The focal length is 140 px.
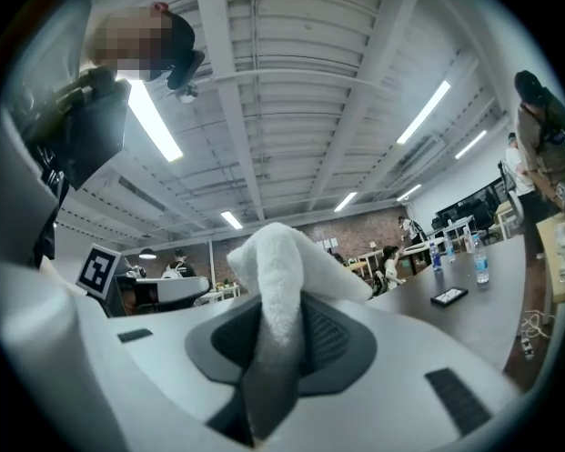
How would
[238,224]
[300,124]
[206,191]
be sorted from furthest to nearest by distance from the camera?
[238,224] → [206,191] → [300,124]

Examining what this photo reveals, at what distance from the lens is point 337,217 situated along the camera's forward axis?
4.87 m

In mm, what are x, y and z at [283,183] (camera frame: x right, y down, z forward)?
(21, -1032, 3211)

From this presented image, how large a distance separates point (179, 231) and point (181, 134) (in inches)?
151.20

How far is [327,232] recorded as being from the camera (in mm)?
4711

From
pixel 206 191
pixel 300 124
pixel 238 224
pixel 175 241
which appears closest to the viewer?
pixel 300 124

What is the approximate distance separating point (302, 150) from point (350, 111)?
3.470 ft

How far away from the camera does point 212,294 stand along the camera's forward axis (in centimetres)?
259.7

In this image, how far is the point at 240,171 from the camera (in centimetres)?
250.9

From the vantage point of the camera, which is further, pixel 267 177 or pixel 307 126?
pixel 267 177

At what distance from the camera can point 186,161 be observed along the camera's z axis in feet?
6.18

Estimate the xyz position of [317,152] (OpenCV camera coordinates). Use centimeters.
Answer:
(66.5, -142.1, 240.2)

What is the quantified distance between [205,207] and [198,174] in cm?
142.6

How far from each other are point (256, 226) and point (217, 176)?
2.28 m

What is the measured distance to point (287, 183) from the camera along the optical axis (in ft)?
10.66

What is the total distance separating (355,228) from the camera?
4.73 meters

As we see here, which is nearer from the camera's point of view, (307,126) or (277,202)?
(307,126)

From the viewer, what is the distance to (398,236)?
4.70 meters

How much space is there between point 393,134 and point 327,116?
1676mm

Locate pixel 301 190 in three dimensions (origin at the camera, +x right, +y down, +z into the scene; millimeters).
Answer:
(531, -989, 3718)

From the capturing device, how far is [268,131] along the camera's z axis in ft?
5.91

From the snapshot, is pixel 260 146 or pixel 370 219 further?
pixel 370 219

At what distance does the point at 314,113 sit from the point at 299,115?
21.7 centimetres
